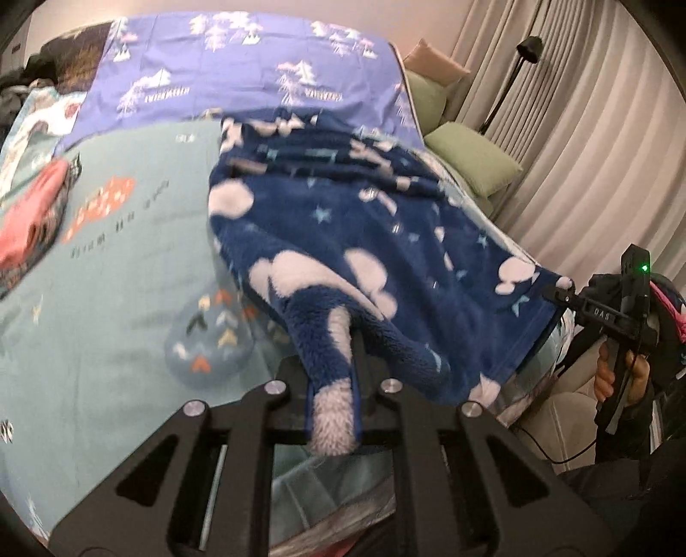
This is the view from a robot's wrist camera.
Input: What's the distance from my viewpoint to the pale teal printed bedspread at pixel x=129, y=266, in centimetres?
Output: 20.4 cm
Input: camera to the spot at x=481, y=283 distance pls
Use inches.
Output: 11.7 in
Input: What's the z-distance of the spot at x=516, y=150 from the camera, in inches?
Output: 41.4 in
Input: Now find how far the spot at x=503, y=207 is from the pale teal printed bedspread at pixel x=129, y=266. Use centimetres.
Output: 160.0 cm
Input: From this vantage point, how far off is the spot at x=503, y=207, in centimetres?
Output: 123.6 cm
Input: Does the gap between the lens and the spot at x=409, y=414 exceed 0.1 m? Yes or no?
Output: no
